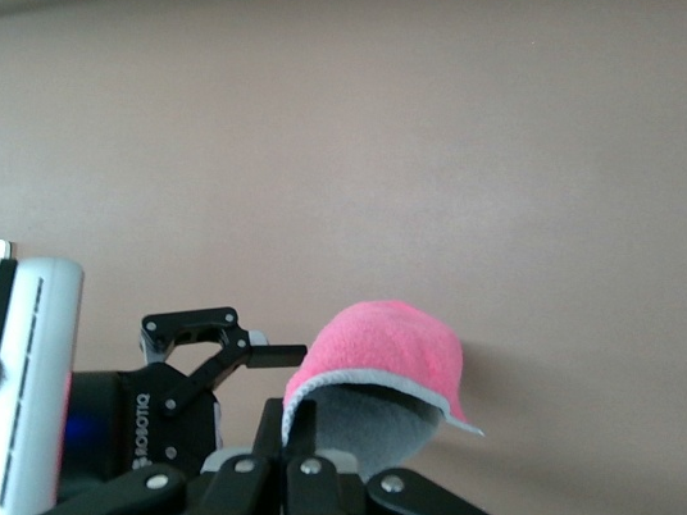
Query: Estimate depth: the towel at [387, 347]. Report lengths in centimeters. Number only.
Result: 16.0
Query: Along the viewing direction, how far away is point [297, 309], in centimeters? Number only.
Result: 58.5
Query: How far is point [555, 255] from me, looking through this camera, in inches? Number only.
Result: 19.6
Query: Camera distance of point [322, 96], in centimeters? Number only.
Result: 59.9
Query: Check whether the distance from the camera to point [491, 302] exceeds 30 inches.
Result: No.
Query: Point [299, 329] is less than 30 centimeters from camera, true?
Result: No.
